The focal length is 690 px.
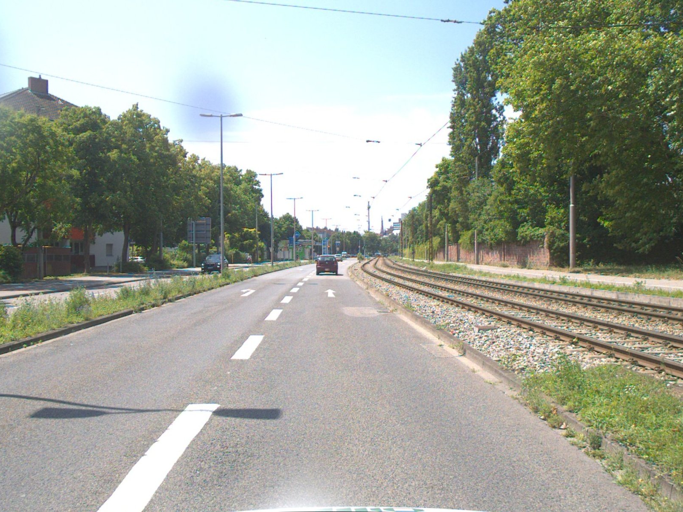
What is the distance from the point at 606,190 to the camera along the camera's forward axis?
114 feet

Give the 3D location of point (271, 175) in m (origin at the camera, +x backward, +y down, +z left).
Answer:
(-65.45, -7.35, 6.65)

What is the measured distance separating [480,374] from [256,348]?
397 cm

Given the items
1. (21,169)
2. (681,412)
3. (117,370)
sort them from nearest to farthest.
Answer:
(681,412) < (117,370) < (21,169)

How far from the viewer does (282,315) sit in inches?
696

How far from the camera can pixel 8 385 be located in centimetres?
818

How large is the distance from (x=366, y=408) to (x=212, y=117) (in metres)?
32.8

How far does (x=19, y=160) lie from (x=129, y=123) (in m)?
19.3

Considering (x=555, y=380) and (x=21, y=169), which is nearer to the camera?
(x=555, y=380)

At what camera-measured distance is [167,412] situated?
6559 mm

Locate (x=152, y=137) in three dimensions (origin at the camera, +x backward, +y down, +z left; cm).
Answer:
(-6115, -1009, 1683)

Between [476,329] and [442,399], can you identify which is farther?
[476,329]

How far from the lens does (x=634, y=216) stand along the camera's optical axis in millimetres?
37246

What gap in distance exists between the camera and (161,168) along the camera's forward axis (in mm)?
64075

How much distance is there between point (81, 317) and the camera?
47.2ft

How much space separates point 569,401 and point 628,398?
659 millimetres

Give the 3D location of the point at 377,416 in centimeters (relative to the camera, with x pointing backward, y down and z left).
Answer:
(-663, 147, -34)

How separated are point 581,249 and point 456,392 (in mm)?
38568

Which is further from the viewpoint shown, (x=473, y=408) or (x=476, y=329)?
(x=476, y=329)

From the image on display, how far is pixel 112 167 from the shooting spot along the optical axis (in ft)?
170

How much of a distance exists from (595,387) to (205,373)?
4686 mm

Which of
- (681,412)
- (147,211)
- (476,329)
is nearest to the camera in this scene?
(681,412)

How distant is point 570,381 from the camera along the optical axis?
682 centimetres
